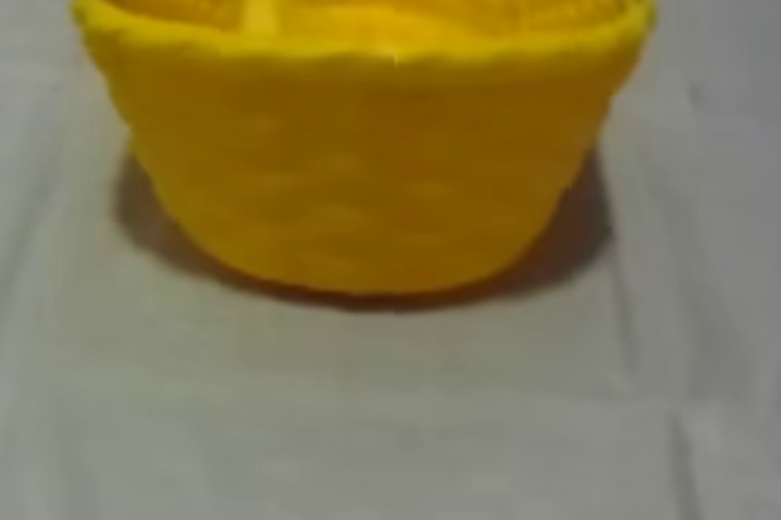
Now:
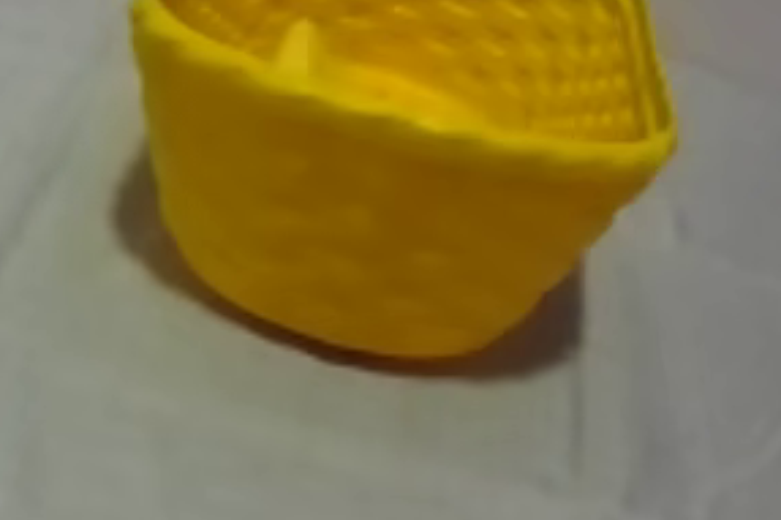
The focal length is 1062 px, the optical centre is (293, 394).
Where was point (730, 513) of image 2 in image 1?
out of view
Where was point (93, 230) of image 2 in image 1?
[98, 231]
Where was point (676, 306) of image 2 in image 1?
[703, 180]
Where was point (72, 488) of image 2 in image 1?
[117, 493]
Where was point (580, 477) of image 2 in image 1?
[634, 376]
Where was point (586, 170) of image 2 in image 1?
[563, 63]
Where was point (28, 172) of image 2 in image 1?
[23, 189]
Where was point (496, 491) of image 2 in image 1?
[549, 408]
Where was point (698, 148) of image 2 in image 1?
[697, 15]
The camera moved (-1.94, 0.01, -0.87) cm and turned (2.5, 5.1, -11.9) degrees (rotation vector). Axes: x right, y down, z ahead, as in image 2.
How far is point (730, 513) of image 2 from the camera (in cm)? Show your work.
Same point in image 1: out of view, so can't triangulate
Depth by eye ≈ 36.2 cm
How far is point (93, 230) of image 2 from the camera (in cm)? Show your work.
Same point in image 1: (98, 231)
Lens distortion: small
With the camera's turn undone = (98, 231) rotated by (-2.5, -5.1, 11.9) degrees = (35, 228)
Shift in x = 35 - 93 = -58 px
Pixels from centre = 35 - 293 = -258 px
Depth = (focal length · move right - pixels from centre · move ahead) / shift = (1062 · (-1.94) - (-258) · (-0.87)) / (-58) = (-2060.28 - 224.46) / (-58) = -2284.74 / (-58) = 39.4 cm
